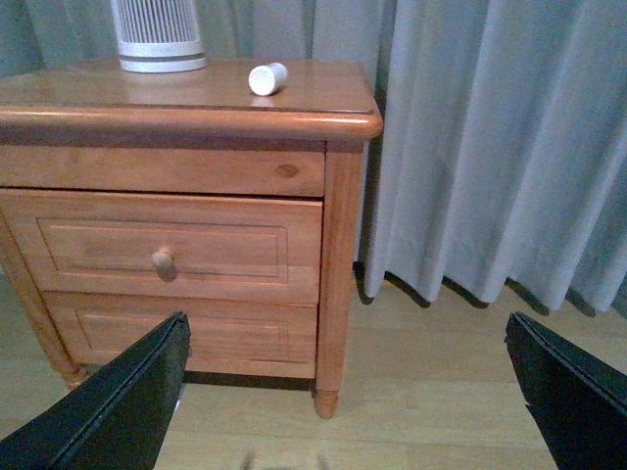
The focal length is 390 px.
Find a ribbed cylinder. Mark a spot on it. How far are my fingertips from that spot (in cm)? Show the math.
Where the fingertips would meet: at (344, 327), depth: about 10.0 cm
Ribbed cylinder: at (158, 40), depth: about 55.3 cm
Ahead = object depth - fingertip depth = 55.3 - 10.0 = 45.3 cm
Right of the fingertips: about -23.0 cm
Down from the fingertips: about -30.7 cm
Total distance = sqrt(ahead^2 + right^2 + down^2) = sqrt(45.3^2 + (-23.0)^2 + (-30.7)^2) = 59.4 cm
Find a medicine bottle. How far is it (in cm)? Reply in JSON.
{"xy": [266, 77], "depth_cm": 41.7}
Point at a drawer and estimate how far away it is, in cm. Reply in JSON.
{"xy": [168, 250], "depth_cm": 47.5}
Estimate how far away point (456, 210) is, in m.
0.782
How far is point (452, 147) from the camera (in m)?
0.730
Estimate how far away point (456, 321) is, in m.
0.874
